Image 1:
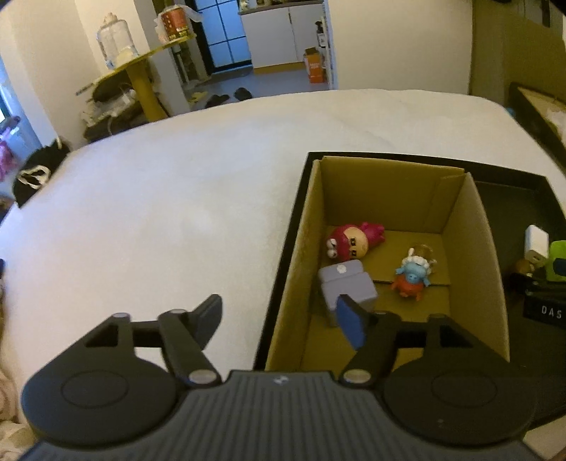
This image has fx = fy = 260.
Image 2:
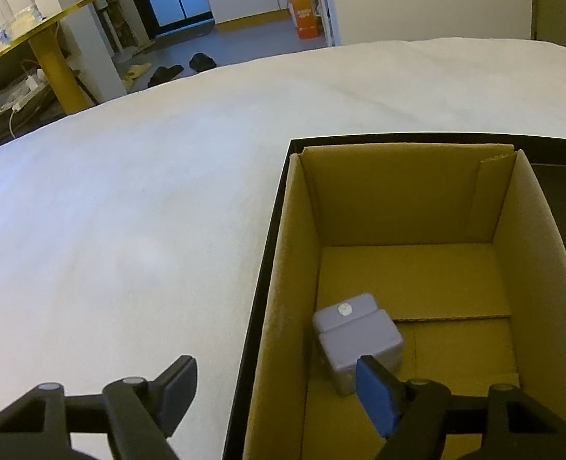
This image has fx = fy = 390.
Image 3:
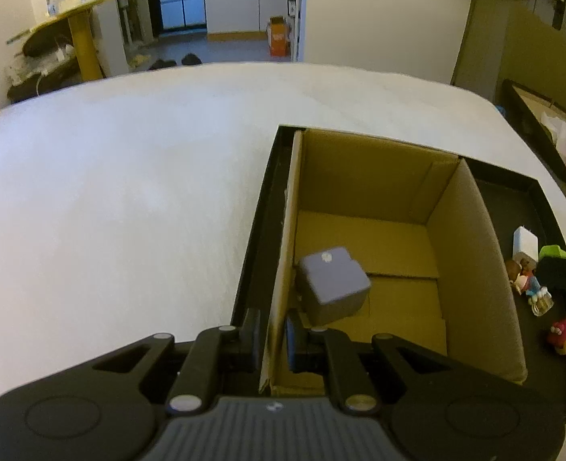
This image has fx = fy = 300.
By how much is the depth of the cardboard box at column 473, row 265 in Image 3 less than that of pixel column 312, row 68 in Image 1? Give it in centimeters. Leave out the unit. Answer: 163.5
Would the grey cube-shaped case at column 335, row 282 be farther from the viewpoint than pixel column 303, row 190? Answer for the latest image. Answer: no
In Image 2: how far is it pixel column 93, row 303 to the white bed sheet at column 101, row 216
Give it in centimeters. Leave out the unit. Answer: 13.5
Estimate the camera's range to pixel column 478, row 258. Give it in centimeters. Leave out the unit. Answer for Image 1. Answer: 16.8
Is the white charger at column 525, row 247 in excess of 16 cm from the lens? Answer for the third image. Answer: yes
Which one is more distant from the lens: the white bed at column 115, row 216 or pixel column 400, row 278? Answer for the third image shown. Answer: white bed at column 115, row 216
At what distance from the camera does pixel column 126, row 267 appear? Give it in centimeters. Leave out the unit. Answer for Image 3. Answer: 26.1
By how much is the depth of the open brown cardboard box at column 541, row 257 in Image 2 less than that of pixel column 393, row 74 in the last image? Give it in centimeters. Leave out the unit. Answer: 44.2
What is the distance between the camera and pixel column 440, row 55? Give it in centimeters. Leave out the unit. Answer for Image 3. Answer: 131.8
